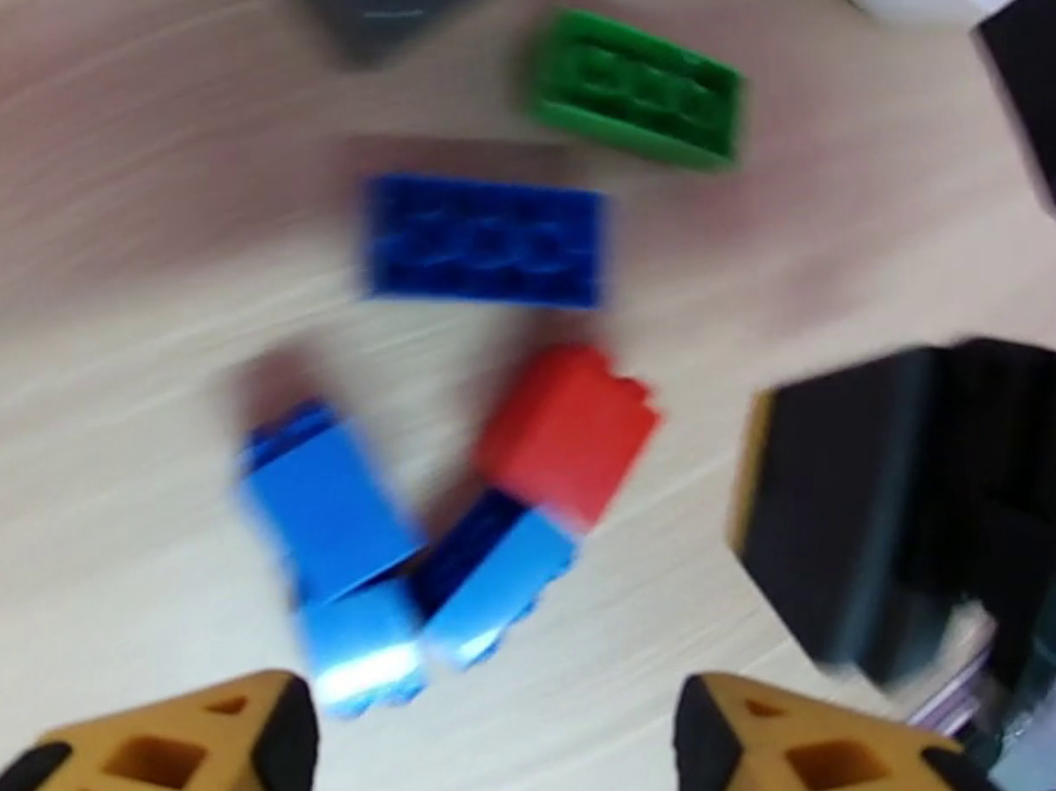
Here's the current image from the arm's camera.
Q1. Which horizontal direction in the camera image points from the blue brick at pixel (449,237) toward the green brick at pixel (610,83): right or left?
A1. Right.

Q2. A vertical line sweeps across the photo from left to right. Which does it reach last, the green brick at pixel (610,83) or the blue brick at pixel (449,237)?
A2. The green brick.

